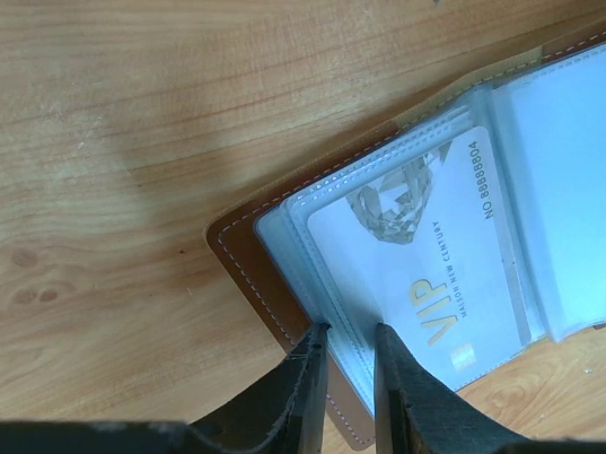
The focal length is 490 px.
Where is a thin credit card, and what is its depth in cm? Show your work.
Position in the image: (405, 234)
Edges: (347, 314), (499, 242)
Apparent span = sqrt((499 - 347)^2 + (314 - 242)^2) = 168 px
Physical span ≈ 5.0 cm
Depth = focal length * physical span / apparent span = 490 * 5.0 / 168 = 14.6 cm
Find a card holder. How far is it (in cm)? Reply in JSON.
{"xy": [255, 234], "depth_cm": 13.1}
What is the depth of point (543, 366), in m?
0.194
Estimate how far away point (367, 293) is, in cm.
14.1
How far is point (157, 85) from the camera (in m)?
0.114
